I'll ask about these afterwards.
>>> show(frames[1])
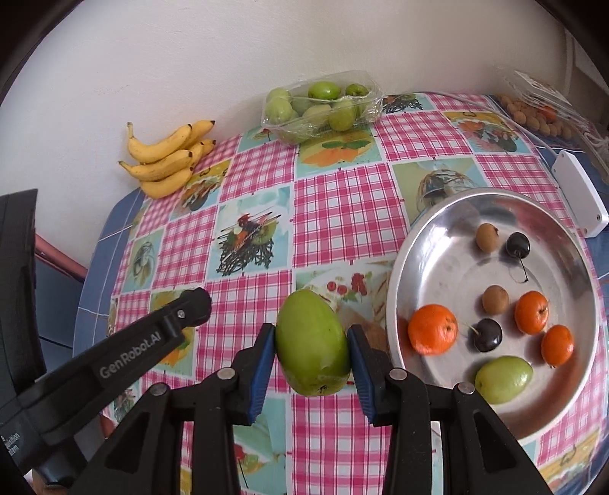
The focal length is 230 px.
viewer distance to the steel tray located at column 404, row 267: 6.9 in
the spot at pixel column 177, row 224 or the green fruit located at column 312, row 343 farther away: the spot at pixel column 177, row 224
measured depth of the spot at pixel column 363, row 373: 3.3 in
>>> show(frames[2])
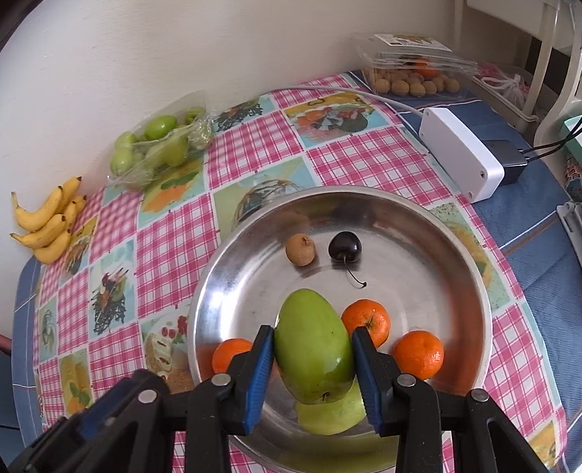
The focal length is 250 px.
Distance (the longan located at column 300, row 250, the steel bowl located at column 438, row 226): 4.5 in
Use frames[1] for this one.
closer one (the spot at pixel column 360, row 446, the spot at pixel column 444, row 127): the spot at pixel column 360, row 446
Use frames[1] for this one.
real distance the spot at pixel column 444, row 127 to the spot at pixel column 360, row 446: 15.9 in
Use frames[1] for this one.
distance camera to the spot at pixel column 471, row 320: 6.5 in
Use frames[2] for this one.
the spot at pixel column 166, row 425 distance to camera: 2.3 in
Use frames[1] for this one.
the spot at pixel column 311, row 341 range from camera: 4.0 in
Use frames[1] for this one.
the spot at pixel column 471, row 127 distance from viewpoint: 9.5 in
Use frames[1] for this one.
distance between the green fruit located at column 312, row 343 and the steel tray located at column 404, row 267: 4.3 in
